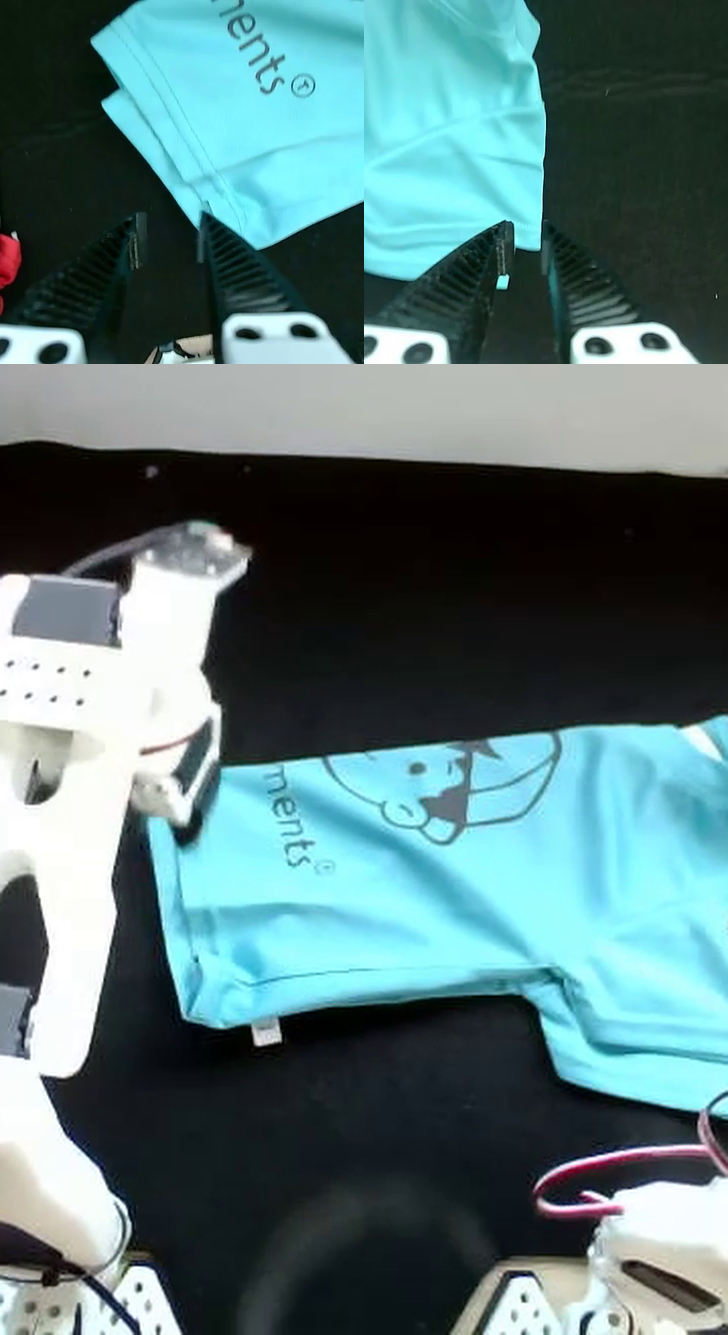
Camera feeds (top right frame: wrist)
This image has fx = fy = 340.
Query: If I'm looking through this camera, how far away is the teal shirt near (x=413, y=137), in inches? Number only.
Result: 8.0
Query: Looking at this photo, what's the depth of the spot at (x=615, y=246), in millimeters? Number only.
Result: 238
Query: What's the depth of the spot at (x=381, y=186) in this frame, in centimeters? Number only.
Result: 21.2
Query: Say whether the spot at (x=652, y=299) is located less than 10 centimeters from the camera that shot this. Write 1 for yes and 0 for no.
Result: 0
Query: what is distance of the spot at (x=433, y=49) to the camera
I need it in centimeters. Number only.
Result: 19.7
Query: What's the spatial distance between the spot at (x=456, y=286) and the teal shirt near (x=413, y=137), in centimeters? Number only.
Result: 13.5
